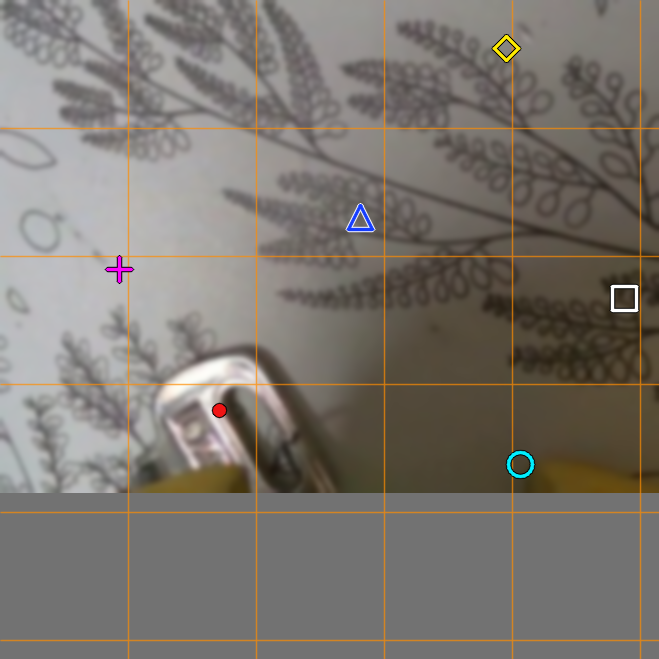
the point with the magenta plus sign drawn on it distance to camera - 0.109 m.
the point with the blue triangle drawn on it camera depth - 0.094 m.
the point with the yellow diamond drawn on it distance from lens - 0.082 m.
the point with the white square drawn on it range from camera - 0.084 m.
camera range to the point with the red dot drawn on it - 0.106 m.
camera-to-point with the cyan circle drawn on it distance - 0.094 m.
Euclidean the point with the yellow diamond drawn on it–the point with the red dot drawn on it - 0.058 m.
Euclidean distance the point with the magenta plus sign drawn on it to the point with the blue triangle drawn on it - 0.035 m.
